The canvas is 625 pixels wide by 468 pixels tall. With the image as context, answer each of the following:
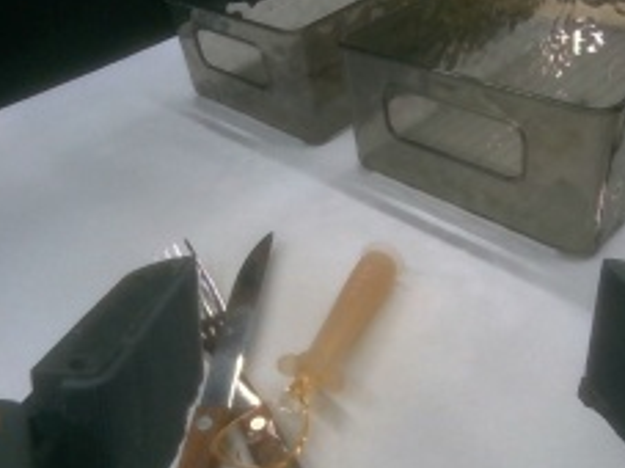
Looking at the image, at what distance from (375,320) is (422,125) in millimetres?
106

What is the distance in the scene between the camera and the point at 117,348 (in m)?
0.07

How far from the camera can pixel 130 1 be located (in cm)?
97.3

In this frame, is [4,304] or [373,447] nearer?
[373,447]

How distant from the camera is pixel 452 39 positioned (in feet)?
1.25

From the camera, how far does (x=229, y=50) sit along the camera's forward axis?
40.7cm

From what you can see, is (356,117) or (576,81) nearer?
(356,117)

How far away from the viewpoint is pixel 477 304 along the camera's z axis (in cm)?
26.1

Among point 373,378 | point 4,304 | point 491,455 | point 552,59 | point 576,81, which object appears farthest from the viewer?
point 552,59

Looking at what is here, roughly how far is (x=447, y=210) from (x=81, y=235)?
212 millimetres

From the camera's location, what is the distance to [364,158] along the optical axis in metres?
0.35

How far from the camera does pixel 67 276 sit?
0.33m

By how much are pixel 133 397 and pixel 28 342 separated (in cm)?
25.3

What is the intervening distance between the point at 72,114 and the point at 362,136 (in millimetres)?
269

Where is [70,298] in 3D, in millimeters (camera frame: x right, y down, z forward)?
(-125, 34, 315)

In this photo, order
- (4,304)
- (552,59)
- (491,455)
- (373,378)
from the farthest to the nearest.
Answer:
(552,59), (4,304), (373,378), (491,455)

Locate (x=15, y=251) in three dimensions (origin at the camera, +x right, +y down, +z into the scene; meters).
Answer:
(-0.173, 0.011, 0.356)

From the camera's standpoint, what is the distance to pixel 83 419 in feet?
0.21

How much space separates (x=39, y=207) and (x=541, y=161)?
30.4cm

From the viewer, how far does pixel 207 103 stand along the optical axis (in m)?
0.47

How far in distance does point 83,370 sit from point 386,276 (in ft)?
0.69

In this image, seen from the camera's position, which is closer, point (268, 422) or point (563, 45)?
point (268, 422)

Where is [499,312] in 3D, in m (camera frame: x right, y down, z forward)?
(0.081, 0.034, 0.255)
